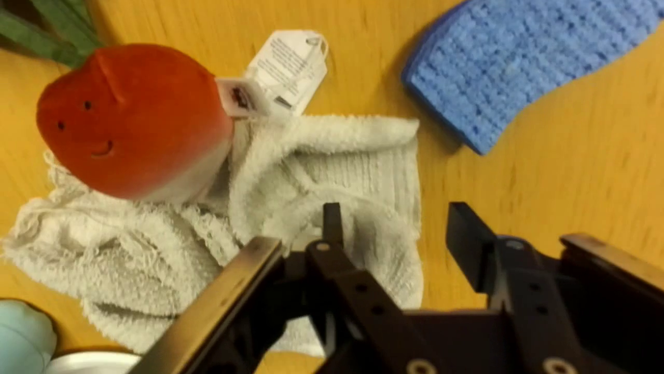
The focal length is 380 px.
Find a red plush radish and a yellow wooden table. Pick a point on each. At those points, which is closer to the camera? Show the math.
Red plush radish: pixel (135, 125), depth ≈ 15.1 cm
Yellow wooden table: pixel (586, 181), depth ≈ 24.1 cm
Compare the depths: 15.1 < 24.1
Answer: red plush radish
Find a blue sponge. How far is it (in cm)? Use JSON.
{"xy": [510, 64], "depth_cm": 18.6}
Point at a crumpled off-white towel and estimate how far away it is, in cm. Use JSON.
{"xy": [129, 264], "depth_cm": 21.4}
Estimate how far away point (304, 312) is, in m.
0.120
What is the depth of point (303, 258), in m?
0.129
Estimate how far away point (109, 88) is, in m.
0.147
